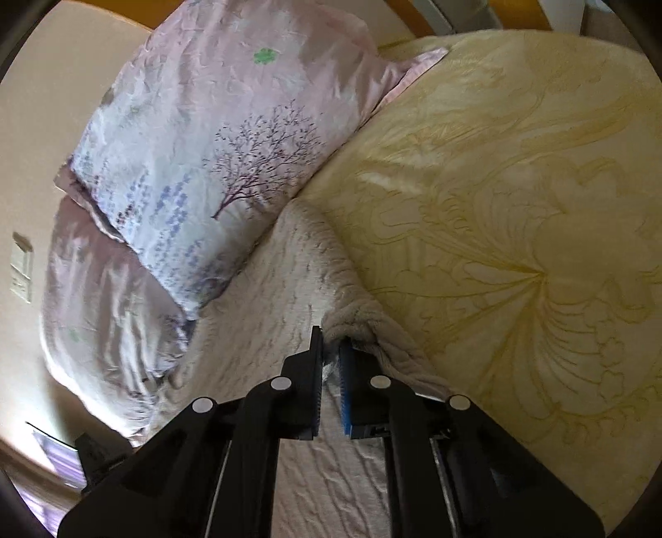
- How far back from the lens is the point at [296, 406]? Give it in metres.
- It's about 0.070 m away.
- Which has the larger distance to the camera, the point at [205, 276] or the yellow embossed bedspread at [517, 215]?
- The point at [205, 276] lies farther out.
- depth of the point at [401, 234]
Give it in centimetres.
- About 14.5 cm.
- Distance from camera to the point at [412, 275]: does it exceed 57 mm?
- Yes
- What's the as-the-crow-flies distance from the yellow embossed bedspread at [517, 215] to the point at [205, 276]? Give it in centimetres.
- The distance is about 29.3 cm.
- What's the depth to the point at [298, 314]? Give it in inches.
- I'd estimate 6.0 in.
